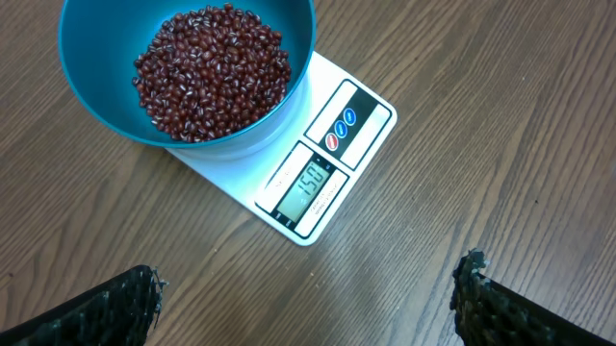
### For the next grasp on the scale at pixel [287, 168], shift left or shift right?
left

### To point the jaws dead-on at the bowl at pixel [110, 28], how much should they move horizontally and vertically in the gripper's own frame, in cm? No need to be exact. Count right and down as positive.
(-15, -7)

### What's the distance to the bowl from the camera position, in cm? No need to be exact.
23

